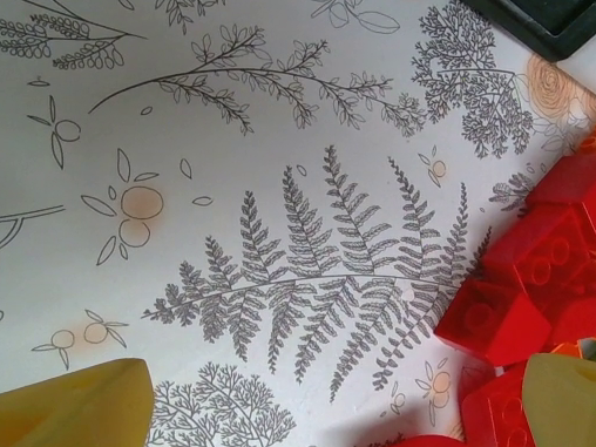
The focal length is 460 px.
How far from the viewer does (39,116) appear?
0.453 ft

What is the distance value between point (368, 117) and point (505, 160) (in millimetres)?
82

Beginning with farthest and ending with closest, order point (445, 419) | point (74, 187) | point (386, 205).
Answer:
point (445, 419)
point (386, 205)
point (74, 187)

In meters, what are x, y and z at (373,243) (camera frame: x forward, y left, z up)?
(0.190, -0.032, -0.008)

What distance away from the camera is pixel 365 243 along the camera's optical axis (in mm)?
188

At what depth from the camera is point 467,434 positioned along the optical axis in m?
0.21

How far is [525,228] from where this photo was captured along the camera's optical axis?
0.21 metres

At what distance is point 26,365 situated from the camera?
5.60 inches

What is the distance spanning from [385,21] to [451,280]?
0.12 metres

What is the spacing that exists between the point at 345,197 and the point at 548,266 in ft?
0.34

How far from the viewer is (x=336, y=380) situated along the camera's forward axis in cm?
18.8

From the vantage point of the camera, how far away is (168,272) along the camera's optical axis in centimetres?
15.7

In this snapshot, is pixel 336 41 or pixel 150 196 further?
pixel 336 41

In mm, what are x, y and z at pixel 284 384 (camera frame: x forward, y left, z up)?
(178, 5, -62)

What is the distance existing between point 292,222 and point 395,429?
107mm

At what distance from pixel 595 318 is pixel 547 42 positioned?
130 mm

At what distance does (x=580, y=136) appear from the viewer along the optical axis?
0.795ft

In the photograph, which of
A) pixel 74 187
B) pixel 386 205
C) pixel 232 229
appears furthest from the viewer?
pixel 386 205

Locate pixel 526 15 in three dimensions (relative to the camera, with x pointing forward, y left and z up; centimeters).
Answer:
(17.3, -9.1, 8.3)

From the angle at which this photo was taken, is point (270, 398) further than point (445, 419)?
No

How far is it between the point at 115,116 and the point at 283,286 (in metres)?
0.08

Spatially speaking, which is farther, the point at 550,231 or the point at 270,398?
the point at 550,231

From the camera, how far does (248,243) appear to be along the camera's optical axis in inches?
6.60
